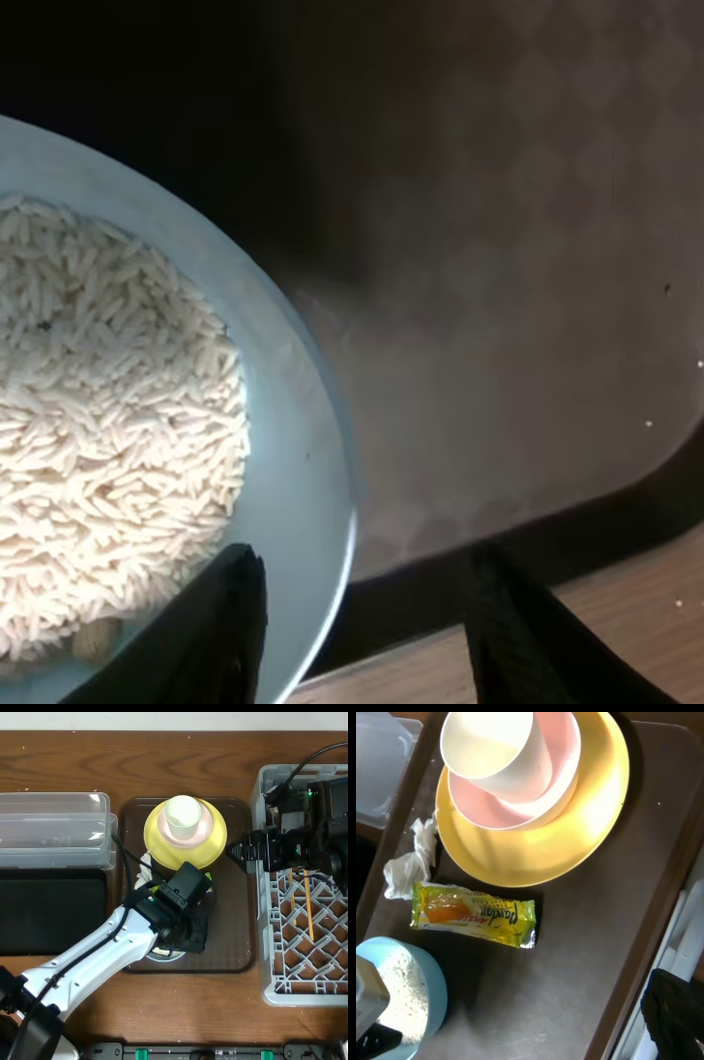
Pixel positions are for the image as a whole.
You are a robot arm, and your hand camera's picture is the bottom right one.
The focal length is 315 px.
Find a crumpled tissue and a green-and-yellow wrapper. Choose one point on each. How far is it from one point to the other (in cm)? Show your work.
Crumpled tissue: at (410, 857), depth ≈ 33.1 cm
Green-and-yellow wrapper: at (472, 913), depth ≈ 30.4 cm
Offset across the image ≈ 8.7 cm
Depth offset = 33.1 − 30.4 = 2.7 cm
Total distance = √(offset across the image² + depth offset²) = √(8.7² + 2.7²) = 9.1 cm
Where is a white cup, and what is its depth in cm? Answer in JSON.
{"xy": [488, 740], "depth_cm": 23.3}
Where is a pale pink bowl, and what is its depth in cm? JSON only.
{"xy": [558, 770], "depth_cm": 25.0}
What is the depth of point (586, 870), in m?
0.265
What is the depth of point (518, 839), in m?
0.297
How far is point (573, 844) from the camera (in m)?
0.268
